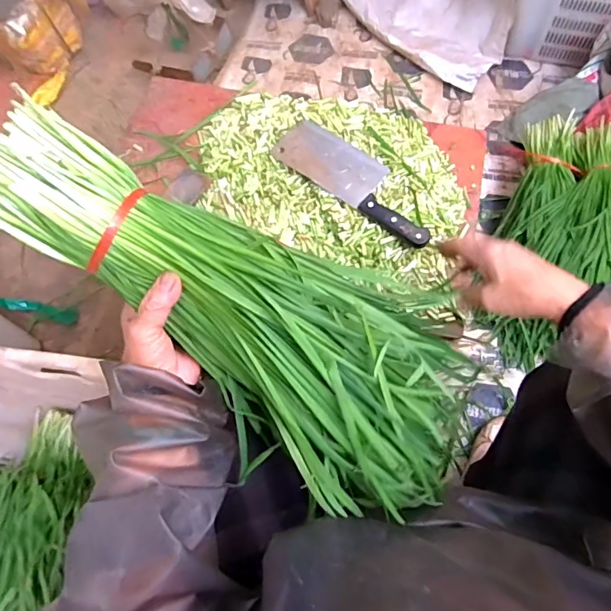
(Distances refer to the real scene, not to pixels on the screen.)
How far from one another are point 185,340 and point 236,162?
1.381 ft

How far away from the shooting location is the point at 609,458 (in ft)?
1.300

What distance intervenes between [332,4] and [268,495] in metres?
1.523

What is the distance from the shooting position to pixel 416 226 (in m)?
0.659

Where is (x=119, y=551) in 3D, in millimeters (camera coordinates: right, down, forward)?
(-134, 180, 360)

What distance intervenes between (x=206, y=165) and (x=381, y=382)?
1.687 ft

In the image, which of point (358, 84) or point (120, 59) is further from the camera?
point (120, 59)

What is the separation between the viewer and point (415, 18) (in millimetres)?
1426

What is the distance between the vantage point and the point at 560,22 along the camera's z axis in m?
1.237

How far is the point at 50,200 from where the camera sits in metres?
0.362

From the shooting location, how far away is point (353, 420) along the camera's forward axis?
0.392m

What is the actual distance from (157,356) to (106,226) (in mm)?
111

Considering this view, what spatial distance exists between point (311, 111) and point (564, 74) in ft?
3.424

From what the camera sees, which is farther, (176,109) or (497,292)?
(176,109)

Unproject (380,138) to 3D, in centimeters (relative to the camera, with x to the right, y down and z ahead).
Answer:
(12.3, -26.8, 73.8)

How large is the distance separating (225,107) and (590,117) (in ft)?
3.079

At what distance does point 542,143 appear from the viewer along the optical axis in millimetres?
1025

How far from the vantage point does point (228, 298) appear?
391 mm

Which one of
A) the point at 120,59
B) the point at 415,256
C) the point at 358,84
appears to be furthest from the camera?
the point at 120,59

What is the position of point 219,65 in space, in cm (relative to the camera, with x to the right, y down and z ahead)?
(-25.2, -72.6, 143.9)

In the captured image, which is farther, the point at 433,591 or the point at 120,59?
the point at 120,59

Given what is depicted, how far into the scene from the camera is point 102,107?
1448 mm

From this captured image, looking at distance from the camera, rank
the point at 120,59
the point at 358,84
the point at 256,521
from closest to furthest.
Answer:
the point at 256,521, the point at 358,84, the point at 120,59
